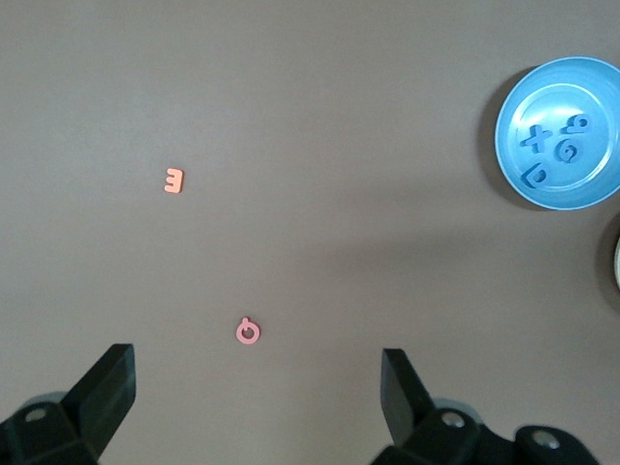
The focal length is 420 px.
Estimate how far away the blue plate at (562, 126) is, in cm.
54.9
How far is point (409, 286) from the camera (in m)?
0.594
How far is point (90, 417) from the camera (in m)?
0.119
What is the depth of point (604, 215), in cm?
58.1
